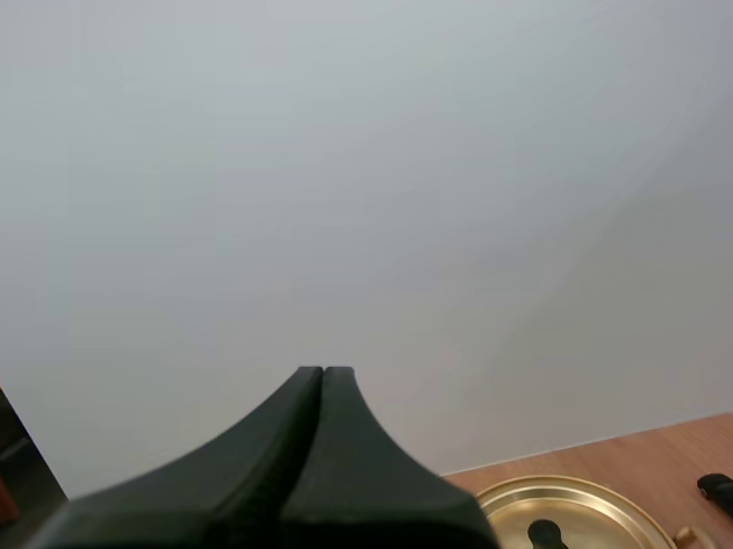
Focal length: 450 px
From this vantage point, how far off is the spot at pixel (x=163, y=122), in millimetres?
around 422 millimetres
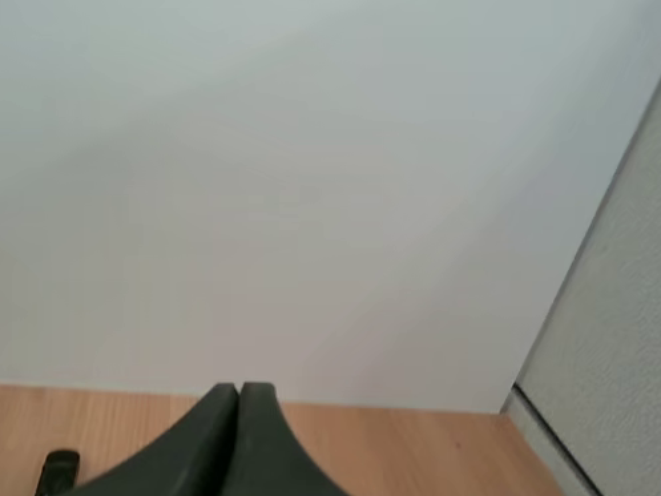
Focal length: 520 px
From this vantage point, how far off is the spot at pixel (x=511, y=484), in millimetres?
around 547 millimetres
